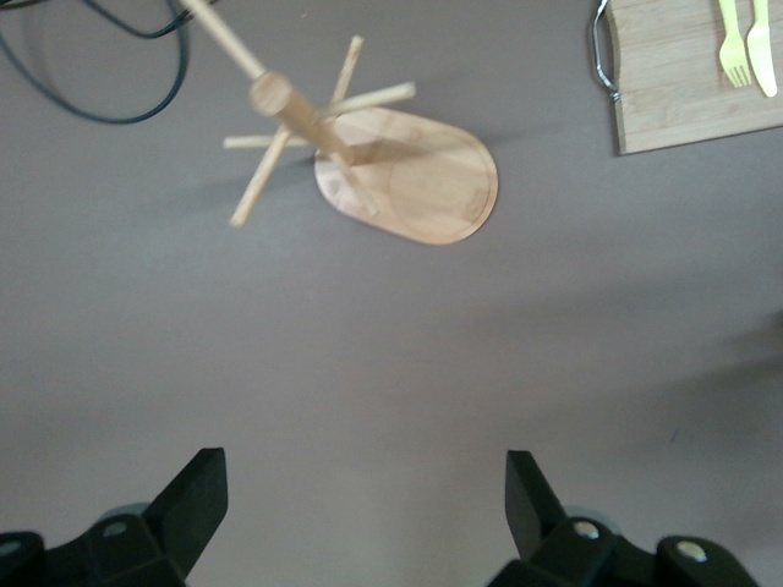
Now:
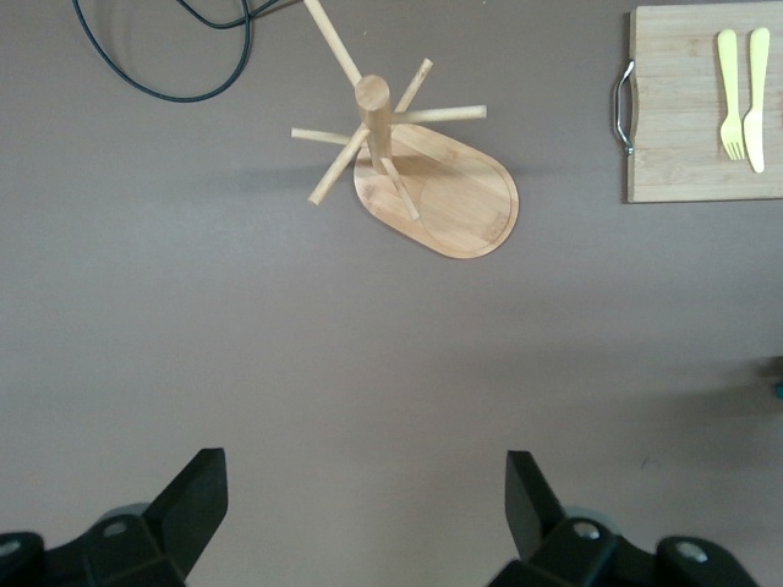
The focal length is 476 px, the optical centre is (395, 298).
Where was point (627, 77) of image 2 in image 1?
[601, 13]
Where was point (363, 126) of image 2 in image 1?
[282, 128]
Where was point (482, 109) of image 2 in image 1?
[408, 87]
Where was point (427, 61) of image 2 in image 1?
[356, 39]
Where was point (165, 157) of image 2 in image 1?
[122, 183]
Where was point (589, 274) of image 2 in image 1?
[586, 241]
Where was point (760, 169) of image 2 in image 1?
[772, 92]
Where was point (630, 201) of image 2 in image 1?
[623, 153]
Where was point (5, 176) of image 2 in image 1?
out of view
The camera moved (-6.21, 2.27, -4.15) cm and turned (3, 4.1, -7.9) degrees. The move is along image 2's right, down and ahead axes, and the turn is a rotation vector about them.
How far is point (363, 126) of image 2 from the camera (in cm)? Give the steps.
Match in image 1: (282, 128)
Lens distortion: small
Corrected for the turn = (282, 128) rotated by (-3, -4.1, 7.9) degrees = (271, 137)
Shift in x = 271 - 363 = -92 px
Pixels from centre = 271 - 395 = -124 px
Depth = (focal length * move right - pixels from centre * move ahead) / shift = (476 * (-6.21) - (-124) * (-4.15)) / (-92) = (-2955.96 - 514.6) / (-92) = -3470.56 / (-92) = 37.7 cm
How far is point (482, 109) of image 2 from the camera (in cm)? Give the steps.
Match in image 1: (408, 87)
Lens distortion: small
Corrected for the turn = (408, 87) rotated by (-3, -4.1, 7.9) degrees = (401, 118)
Shift in x = 401 - 482 = -81 px
Pixels from centre = 401 - 395 = 6 px
Depth = (focal length * move right - pixels from centre * move ahead) / shift = (476 * (-6.21) - 6 * (-4.15)) / (-81) = (-2955.96 - (-24.9)) / (-81) = -2931.06 / (-81) = 36.2 cm
